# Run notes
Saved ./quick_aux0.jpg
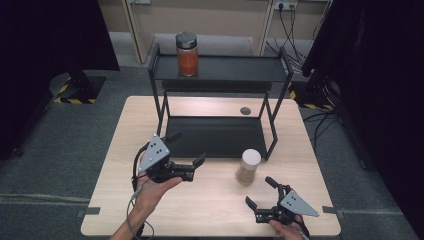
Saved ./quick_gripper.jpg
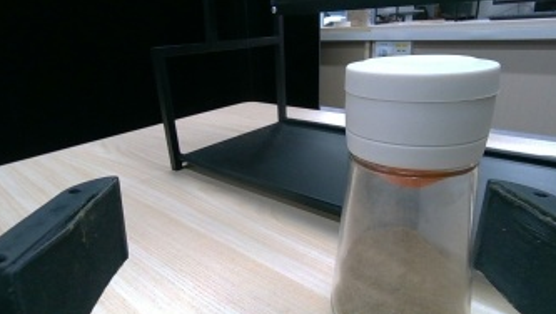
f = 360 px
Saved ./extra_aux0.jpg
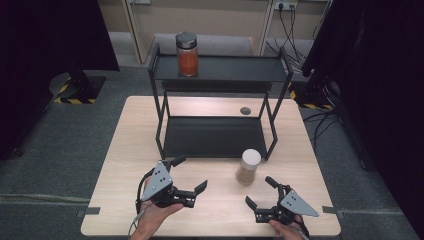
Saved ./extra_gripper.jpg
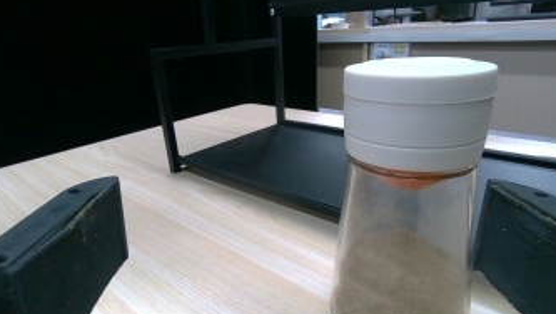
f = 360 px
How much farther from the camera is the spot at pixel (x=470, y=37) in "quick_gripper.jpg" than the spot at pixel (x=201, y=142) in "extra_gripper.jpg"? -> 983 mm
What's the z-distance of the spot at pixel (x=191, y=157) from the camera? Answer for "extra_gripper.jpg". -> ~419 mm
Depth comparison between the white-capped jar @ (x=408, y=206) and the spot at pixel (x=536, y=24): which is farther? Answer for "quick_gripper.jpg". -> the spot at pixel (x=536, y=24)
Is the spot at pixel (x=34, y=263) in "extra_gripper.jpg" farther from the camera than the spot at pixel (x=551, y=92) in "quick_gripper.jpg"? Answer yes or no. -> no
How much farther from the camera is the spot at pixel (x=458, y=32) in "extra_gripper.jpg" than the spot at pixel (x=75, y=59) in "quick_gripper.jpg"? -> 285 mm
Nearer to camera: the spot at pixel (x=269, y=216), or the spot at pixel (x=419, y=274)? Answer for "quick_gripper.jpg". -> the spot at pixel (x=419, y=274)
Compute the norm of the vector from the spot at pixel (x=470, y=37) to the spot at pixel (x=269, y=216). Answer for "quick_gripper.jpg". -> ~1512 mm
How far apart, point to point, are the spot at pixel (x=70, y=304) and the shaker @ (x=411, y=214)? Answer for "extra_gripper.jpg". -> ~129 mm
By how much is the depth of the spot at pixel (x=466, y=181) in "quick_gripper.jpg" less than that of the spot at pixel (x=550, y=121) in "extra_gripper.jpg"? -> 1229 mm
